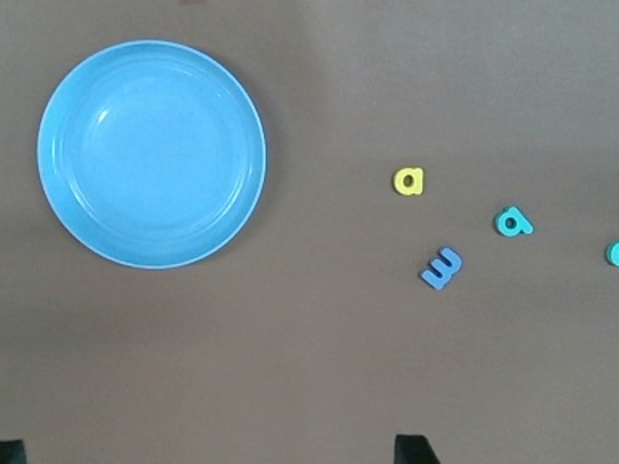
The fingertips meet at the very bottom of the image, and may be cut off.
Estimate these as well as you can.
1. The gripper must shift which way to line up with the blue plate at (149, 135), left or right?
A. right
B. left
B
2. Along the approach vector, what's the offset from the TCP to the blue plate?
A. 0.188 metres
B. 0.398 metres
B
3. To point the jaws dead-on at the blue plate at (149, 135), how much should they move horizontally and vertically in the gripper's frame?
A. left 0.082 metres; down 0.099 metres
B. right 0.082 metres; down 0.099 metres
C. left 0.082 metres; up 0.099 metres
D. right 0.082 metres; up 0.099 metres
C
